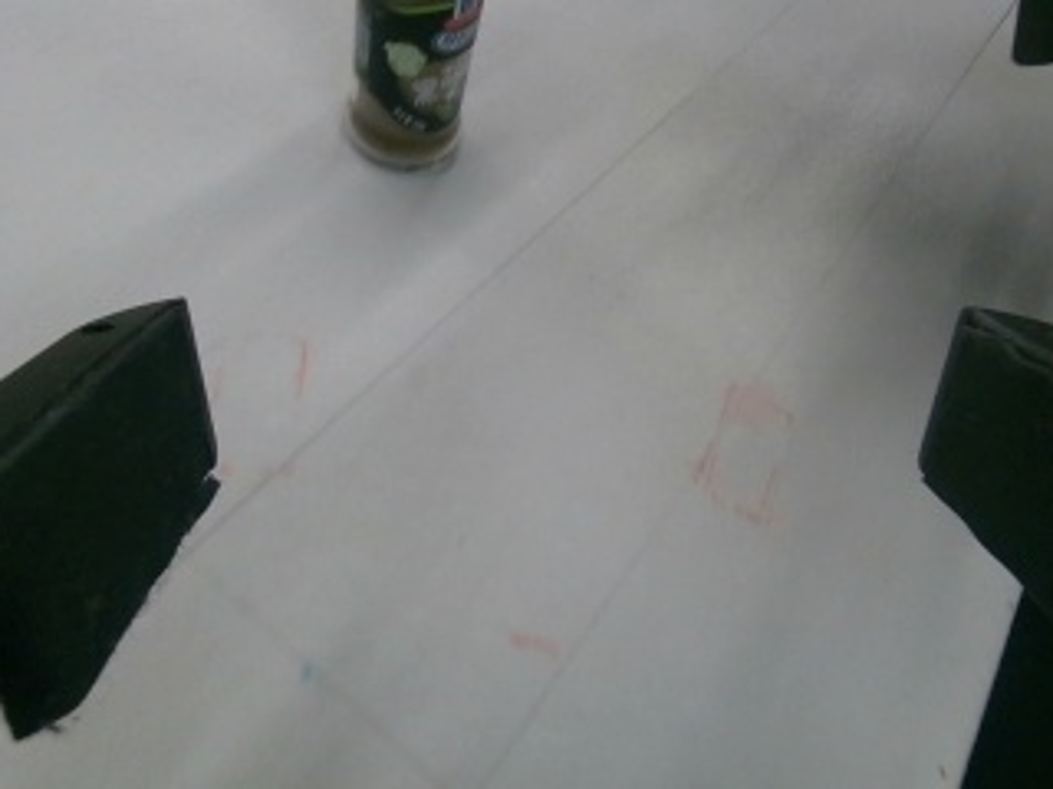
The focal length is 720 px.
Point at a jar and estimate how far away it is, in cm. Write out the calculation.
Pixel: (409, 90)
Opposite edges: (358, 80), (466, 87)
Apparent size = √((466 - 358)² + (87 - 80)²) = 108 px
Physical size ≈ 3.4 cm
Distance from the camera = focal length × physical size / apparent size = 720 × 3.4 / 108 = 22.7 cm
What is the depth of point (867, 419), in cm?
25.1
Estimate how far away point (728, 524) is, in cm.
21.7
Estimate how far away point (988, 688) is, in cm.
21.3
